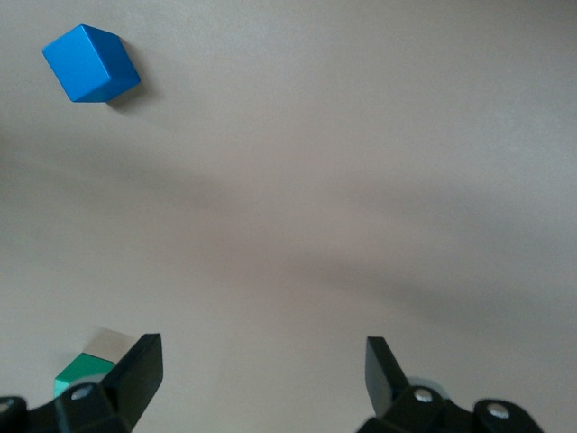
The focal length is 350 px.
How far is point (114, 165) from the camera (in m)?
0.39
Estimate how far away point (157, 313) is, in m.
0.44
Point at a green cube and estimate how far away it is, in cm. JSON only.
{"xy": [86, 372], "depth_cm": 45.4}
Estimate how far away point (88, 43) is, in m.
0.30
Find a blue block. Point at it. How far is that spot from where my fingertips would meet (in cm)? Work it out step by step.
Where the fingertips would meet: at (267, 345), depth ≈ 16.4 cm
Blue block: at (91, 63), depth ≈ 30.7 cm
Ahead = object depth - fingertip depth = 30.7 - 16.4 = 14.3 cm
Right of the fingertips ≈ -16.6 cm
Down from the fingertips ≈ -19.7 cm
Straight-line distance = √(ahead² + right² + down²) = √(14.3² + (-16.6)² + (-19.7)²) = 29.5 cm
